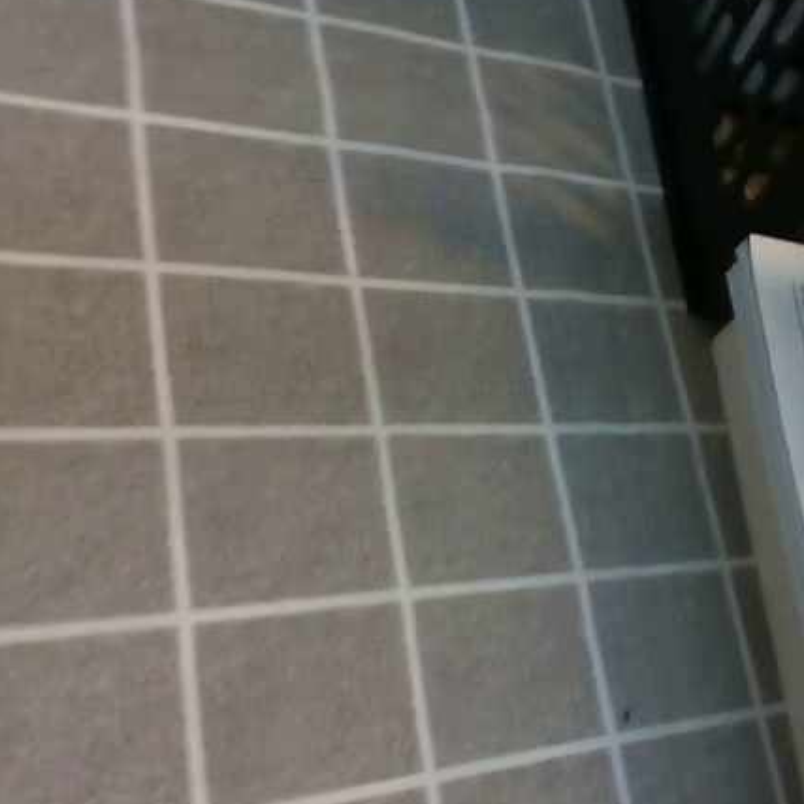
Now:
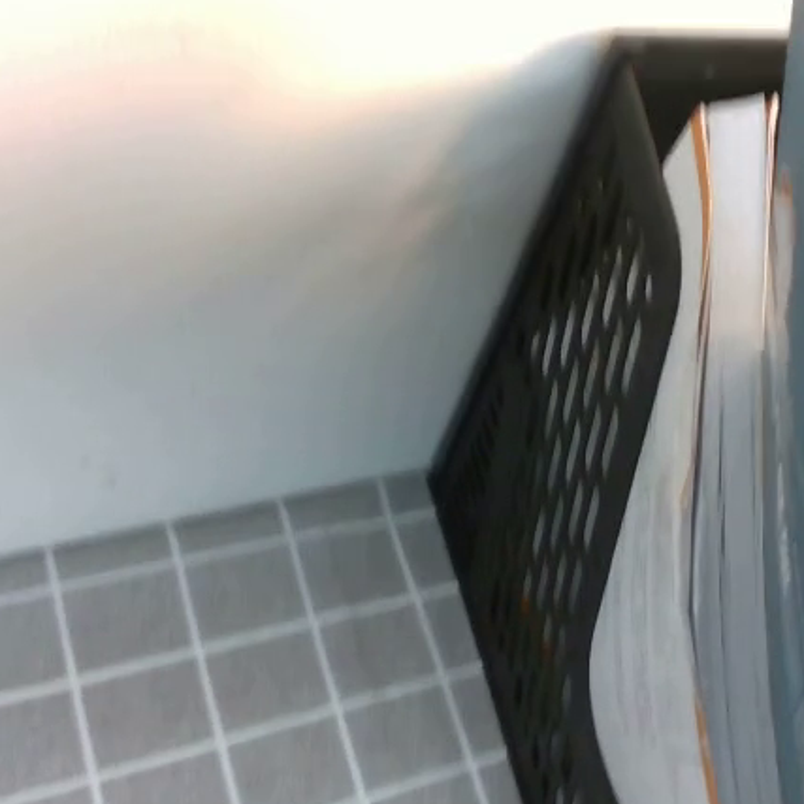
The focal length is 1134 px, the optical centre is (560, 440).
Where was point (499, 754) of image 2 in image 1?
[613, 5]
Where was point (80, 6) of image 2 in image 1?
out of view
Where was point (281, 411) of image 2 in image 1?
out of view
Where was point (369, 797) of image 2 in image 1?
out of view
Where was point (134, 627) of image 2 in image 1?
out of view
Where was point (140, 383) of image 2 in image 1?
out of view
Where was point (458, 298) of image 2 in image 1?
out of view
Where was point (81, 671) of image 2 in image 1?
out of view
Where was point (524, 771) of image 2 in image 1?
[650, 15]
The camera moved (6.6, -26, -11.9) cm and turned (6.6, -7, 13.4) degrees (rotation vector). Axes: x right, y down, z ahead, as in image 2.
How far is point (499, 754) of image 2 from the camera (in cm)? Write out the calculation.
Same point in image 1: (613, 5)
Lens distortion: small
With the camera's turn undone = (613, 5) rotated by (-6.6, 7, -13.4) degrees = (663, 129)
Disparity in y = 129 - 754 = -625 px
Pixels from centre = 129 - 440 = -311 px
Depth = (focal length · move down - pixels from centre · move ahead) / disparity = (1134 · (-26) - (-311) · (-11.9)) / (-625) = (-29484 - 3700.9) / (-625) = -33184.9 / (-625) = 53.1 cm
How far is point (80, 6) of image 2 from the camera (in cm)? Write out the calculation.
Same point in image 1: out of view, so can't triangulate
Estimated depth ≈ 29.0 cm
